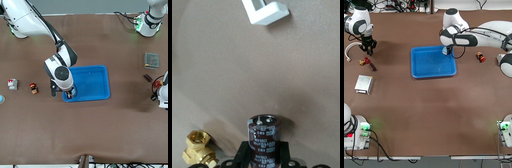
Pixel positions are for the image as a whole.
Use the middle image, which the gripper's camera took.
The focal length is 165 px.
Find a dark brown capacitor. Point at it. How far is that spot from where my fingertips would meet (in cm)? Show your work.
Where the fingertips would meet: pixel (264, 156), depth ≈ 16.4 cm
Dark brown capacitor: pixel (263, 142), depth ≈ 13.7 cm
Ahead = object depth - fingertip depth = 13.7 - 16.4 = -2.7 cm
Right of the fingertips ≈ 0.1 cm
Down from the fingertips ≈ -2.2 cm
Straight-line distance = √(ahead² + right² + down²) = √((-2.7)² + 0.1² + (-2.2)²) = 3.5 cm
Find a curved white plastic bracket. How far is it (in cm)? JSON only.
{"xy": [263, 8], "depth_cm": 12.4}
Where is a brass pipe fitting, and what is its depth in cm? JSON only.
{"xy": [199, 148], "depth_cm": 19.1}
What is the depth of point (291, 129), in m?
0.168
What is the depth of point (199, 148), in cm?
19.1
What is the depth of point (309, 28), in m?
0.139
